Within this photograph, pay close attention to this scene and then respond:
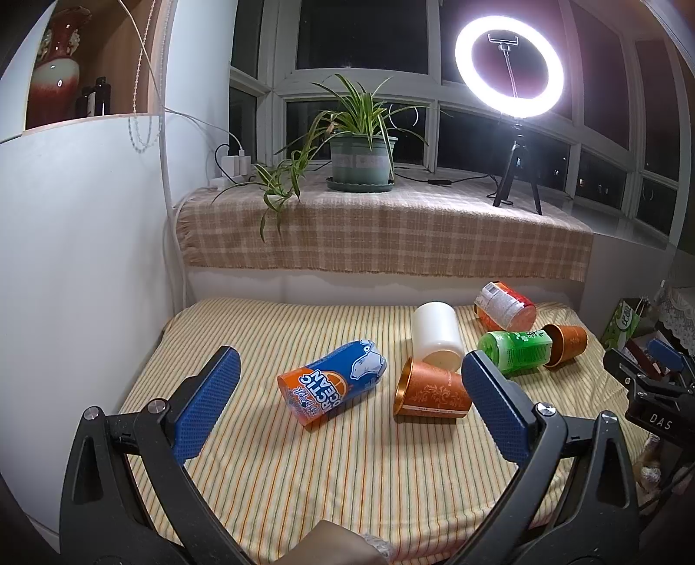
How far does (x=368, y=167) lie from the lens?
49.6cm

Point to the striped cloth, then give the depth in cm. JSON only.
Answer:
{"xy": [304, 470], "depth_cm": 22.5}

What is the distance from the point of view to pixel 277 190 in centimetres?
39.7

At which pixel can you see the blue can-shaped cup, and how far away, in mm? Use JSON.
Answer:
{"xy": [335, 385], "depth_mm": 275}

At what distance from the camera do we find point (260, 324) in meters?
0.444

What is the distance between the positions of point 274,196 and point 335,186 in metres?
0.143

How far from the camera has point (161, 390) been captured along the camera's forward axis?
0.290 metres

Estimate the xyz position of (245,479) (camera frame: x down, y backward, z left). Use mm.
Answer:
(211, -204, 108)

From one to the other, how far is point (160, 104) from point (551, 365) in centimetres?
83.1

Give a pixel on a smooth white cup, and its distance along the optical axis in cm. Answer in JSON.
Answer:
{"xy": [437, 333], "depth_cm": 33.1}

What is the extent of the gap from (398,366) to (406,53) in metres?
1.195

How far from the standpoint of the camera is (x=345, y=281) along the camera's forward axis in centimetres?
50.5

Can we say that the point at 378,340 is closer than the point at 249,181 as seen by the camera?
Yes

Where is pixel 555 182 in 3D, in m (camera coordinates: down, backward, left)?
(-0.519, -1.083, -1.139)

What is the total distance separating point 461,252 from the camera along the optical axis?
465 mm

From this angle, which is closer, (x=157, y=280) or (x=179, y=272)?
(x=157, y=280)

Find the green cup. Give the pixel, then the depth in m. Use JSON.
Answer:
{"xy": [517, 350], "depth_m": 0.309}

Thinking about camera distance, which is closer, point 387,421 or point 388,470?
point 388,470

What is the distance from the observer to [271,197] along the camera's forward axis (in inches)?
16.86

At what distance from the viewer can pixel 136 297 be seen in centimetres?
36.5

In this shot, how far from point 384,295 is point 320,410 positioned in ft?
0.957
